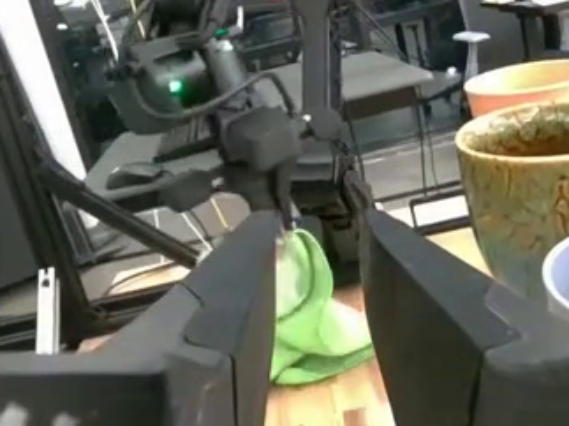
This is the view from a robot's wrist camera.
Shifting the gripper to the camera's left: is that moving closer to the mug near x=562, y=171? No.
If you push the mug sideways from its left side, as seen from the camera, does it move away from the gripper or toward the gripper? Away from the gripper.
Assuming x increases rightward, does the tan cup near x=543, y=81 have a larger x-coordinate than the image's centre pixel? Yes.
